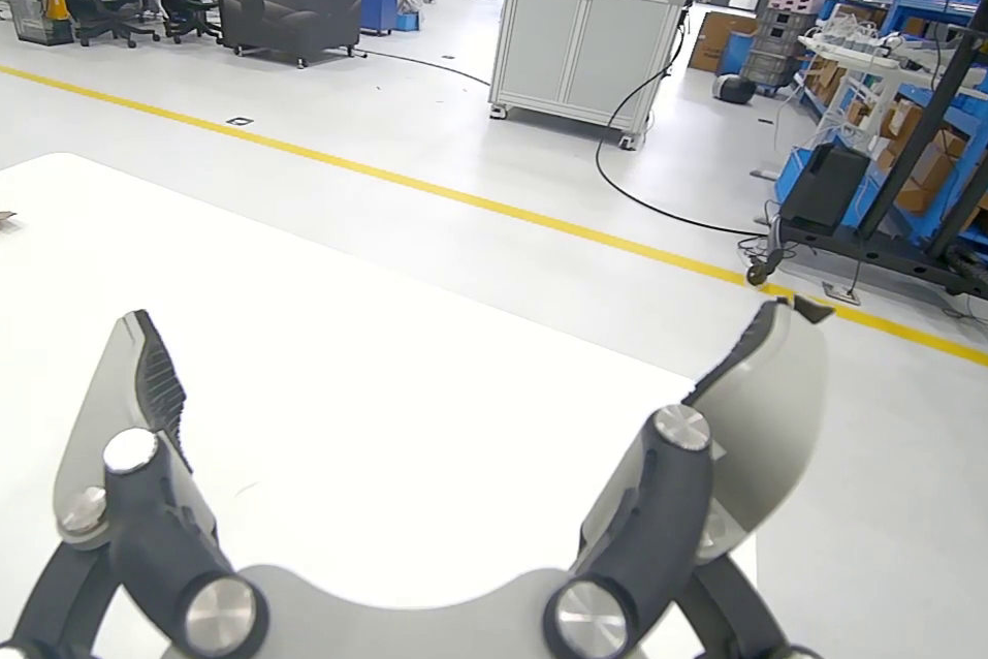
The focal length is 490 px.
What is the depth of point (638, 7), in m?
2.66
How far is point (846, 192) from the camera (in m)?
1.77
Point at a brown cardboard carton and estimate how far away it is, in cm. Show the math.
Position in the image: (712, 36)
Endpoints: (713, 71), (732, 13)
Span in pixels = √((732 - 713)² + (71 - 13)²) = 61 px
Real span ≈ 58.9 cm
Depth = focal length · real span / span in pixels = 490 · 58.9 / 61 = 473.1 cm
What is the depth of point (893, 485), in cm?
110.5
